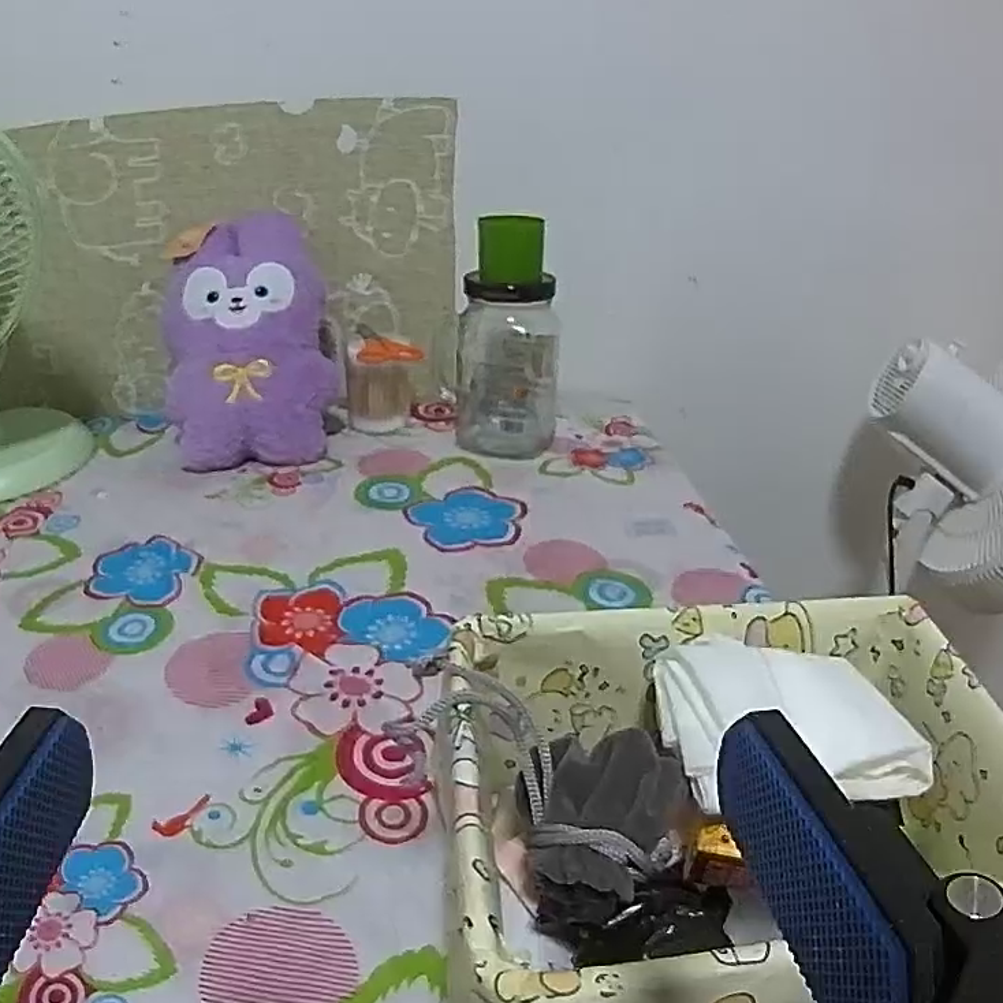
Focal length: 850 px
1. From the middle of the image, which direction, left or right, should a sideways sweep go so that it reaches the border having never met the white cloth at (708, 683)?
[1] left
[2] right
[1]
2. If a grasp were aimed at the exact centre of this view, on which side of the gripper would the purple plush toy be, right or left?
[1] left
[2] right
[1]
